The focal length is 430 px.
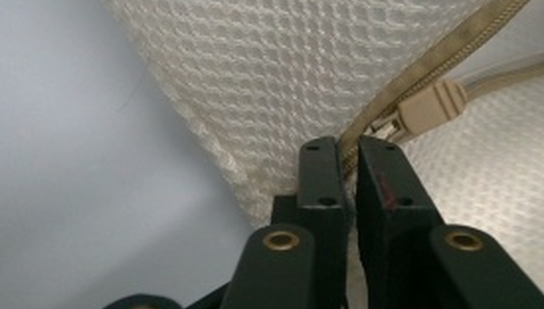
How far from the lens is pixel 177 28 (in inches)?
3.91

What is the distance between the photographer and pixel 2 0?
140 mm

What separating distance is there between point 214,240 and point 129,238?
0.023 m

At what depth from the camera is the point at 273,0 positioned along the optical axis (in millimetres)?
94

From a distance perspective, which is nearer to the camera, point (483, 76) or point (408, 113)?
point (408, 113)

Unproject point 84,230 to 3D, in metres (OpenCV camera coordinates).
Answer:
(-0.050, 0.021, 0.120)

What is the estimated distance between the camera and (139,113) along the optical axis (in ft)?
0.435

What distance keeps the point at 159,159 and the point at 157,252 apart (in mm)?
27

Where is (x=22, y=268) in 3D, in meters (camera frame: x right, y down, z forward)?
(-0.064, 0.029, 0.115)

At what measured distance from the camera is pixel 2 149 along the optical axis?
0.125m

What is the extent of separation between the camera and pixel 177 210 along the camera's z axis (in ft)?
0.406

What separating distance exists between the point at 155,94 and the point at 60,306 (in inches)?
2.52

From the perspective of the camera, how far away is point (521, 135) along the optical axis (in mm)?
135

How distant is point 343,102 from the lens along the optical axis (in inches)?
3.75

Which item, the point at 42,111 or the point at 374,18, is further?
the point at 42,111

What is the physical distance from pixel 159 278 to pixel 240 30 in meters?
0.068

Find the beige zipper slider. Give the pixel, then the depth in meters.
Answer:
(428, 109), 0.102 meters
